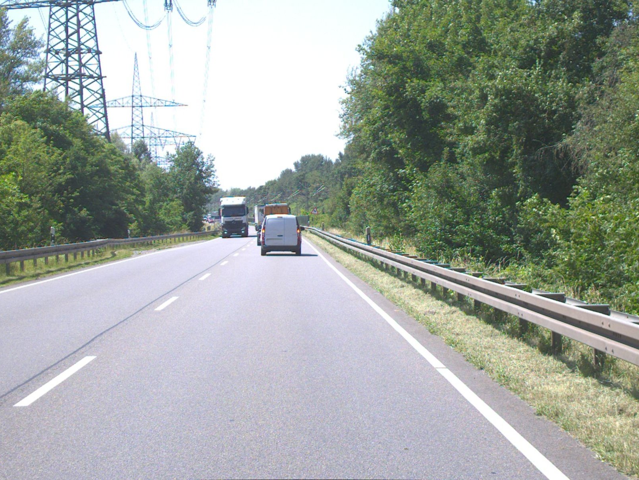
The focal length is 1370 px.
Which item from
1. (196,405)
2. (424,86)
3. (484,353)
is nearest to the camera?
(196,405)

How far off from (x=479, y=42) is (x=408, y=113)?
4129 mm

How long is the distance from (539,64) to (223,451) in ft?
101

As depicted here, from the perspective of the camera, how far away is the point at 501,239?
138 feet

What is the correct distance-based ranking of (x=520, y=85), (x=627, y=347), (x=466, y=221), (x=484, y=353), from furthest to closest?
(x=466, y=221), (x=520, y=85), (x=484, y=353), (x=627, y=347)

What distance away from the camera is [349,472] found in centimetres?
823

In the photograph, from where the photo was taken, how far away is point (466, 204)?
144ft

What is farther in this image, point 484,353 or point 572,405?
point 484,353

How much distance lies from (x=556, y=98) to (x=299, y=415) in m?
26.0

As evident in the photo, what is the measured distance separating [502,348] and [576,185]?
2181cm

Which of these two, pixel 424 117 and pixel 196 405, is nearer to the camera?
pixel 196 405

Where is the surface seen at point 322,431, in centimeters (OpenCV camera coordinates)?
(2, 136, 978)

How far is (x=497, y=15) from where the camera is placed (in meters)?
53.4

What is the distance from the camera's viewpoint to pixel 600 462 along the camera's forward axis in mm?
8722

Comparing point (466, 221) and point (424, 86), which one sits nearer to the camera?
point (466, 221)

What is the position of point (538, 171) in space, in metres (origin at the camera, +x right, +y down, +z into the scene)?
(5.82, -1.81, 36.51)

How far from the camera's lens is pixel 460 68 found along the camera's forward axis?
52961 millimetres

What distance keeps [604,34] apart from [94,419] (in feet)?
90.7

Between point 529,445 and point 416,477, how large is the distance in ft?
4.70

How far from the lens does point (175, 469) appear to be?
27.3ft

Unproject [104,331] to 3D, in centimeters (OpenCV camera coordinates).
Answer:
(-288, 121, 1836)

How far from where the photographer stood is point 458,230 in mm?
43494

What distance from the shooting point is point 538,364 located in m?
13.6
